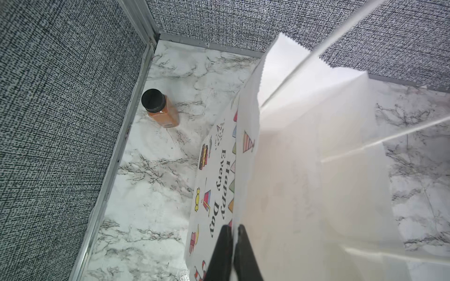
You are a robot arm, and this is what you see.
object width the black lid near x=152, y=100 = 2 inches
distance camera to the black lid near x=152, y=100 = 12 inches
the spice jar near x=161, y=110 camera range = 13 inches
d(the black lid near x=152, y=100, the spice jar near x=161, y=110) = 1 inch
